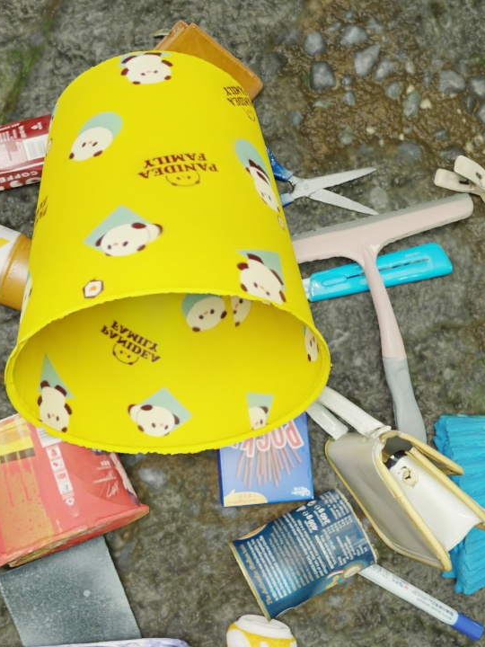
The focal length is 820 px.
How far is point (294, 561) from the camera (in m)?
0.69
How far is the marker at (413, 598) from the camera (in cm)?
76.5
